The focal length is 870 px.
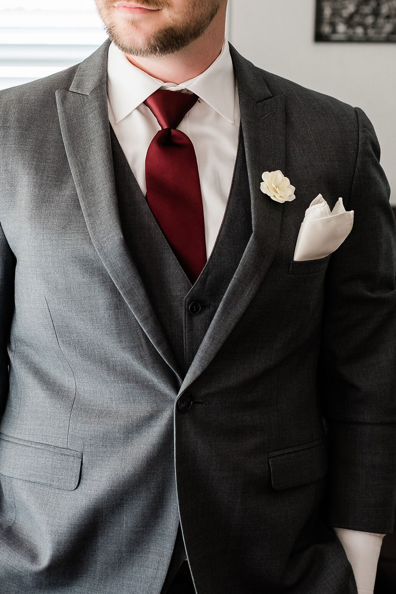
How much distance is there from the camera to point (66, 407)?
1.07m

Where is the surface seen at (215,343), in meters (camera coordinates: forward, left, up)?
(1.02, -0.02, -0.05)

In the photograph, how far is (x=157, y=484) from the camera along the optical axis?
1055 millimetres

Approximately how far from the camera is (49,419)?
1.08 metres

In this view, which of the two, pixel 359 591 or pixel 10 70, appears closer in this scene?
pixel 359 591

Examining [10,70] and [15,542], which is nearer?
[15,542]

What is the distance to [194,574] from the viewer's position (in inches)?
41.1

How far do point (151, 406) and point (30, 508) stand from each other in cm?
21

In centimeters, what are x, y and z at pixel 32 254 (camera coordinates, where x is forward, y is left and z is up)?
(104, 20, 5)

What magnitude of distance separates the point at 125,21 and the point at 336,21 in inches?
72.3

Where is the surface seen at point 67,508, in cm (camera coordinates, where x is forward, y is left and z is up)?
(107, 16, -25)

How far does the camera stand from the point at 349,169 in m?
1.15

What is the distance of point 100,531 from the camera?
108 cm

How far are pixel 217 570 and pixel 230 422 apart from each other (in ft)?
0.57

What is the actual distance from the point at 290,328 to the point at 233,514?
0.77 feet

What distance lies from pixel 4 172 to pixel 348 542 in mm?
674

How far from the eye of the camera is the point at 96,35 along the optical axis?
2757 mm

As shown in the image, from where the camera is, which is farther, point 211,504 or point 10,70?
point 10,70

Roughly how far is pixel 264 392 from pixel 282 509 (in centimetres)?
15

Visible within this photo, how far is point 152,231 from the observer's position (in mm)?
1045

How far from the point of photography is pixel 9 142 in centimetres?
107
